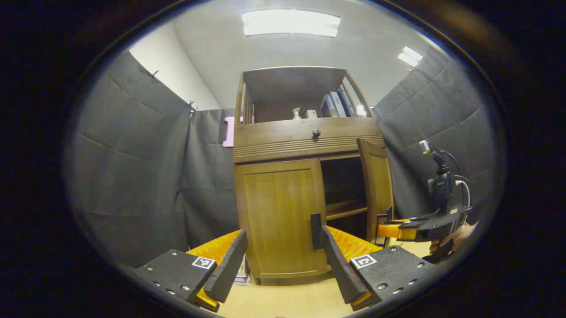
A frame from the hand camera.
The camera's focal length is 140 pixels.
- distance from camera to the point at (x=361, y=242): 8.4 centimetres
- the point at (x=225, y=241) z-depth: 10.1 centimetres
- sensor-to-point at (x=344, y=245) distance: 8.7 centimetres
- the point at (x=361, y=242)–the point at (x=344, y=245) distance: 1.4 centimetres
